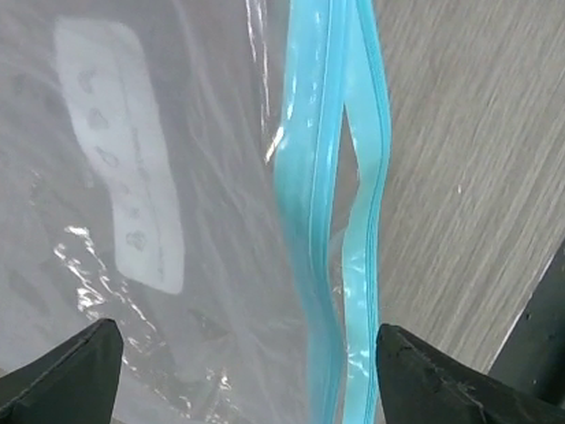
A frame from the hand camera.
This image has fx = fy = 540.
Of the grey wood-grain table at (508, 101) and the zip-top bag, the lower depth value goes to the grey wood-grain table.
The distance from the zip-top bag at (29, 168) to the pale rounded rectangular label at (125, 156) is 5.6 cm.
In the real world, the longest dimension of the pale rounded rectangular label is about 14.4 cm.
The true width of the pale rounded rectangular label is 4.3 cm.
